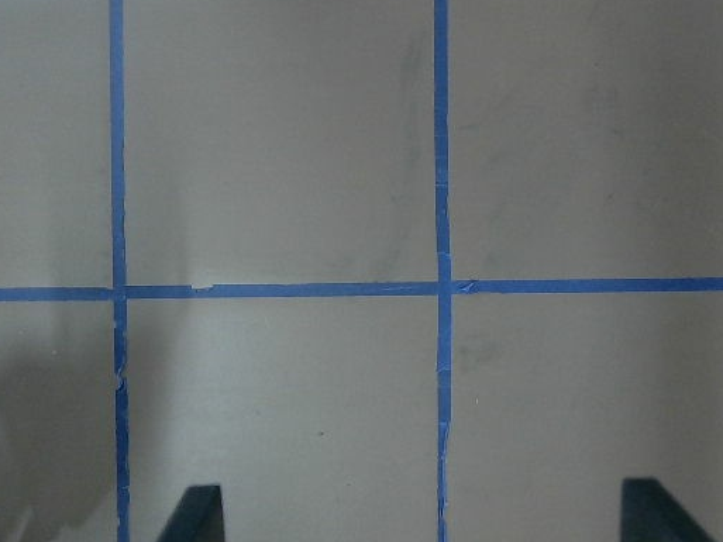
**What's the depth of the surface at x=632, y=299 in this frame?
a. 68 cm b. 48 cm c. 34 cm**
b.

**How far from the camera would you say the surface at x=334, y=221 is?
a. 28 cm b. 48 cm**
b.

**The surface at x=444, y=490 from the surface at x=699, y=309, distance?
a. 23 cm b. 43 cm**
a.

